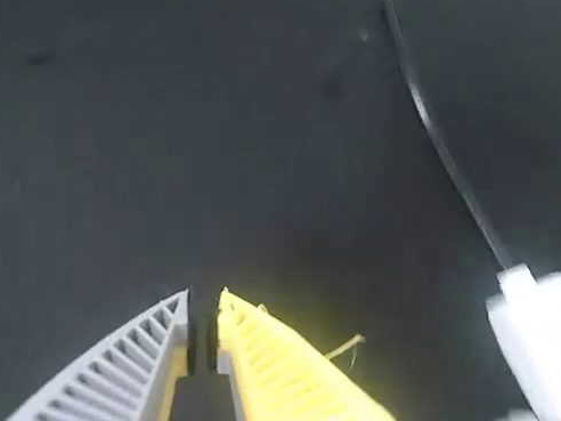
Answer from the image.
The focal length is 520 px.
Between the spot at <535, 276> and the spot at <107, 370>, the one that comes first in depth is the spot at <107, 370>.
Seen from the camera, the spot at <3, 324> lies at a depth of 6.8 inches.
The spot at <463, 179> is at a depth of 8.0 inches.
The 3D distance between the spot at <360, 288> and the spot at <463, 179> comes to 2.3 inches.
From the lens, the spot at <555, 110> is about 8.5 inches away.
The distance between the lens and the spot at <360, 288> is 7.5 inches.
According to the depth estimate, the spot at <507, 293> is 7.6 inches from the camera.
